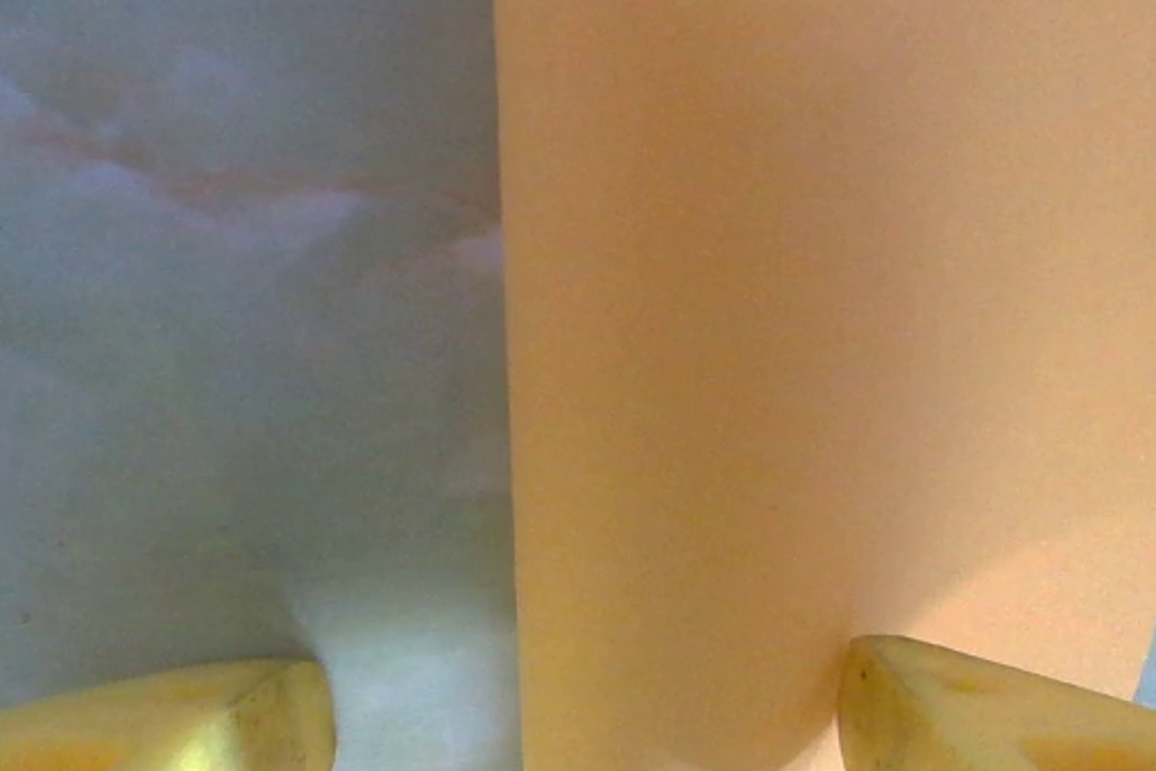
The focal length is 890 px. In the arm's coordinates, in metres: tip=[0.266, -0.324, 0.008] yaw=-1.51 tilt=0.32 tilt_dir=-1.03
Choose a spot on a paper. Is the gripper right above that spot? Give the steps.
Paper: at (855, 257)
Where the gripper would land: (570, 624)
Error right in the image ≈ 0.027 m
Error up in the image ≈ 0.038 m
Image right, in the arm's axes = (cos(yaw), sin(yaw)) = (cos(-1.51), sin(-1.51)) = (0.061, -0.998)
Image up, in the arm's axes = (-sin(yaw), cos(yaw)) = (0.998, 0.061)
Move = error right × image right + error up × image up = 0.027 × (0.061, -0.998) + 0.038 × (0.998, 0.061) = (0.040, -0.025) m
Goal = tip + move = (0.266, -0.324) + (0.040, -0.025) = (0.306, -0.349) m
Distance to move = √(0.040² + (-0.025)²) = 0.047 m
Lined up (within 0.02 m)? 0.047 ≥ 0.02, so no
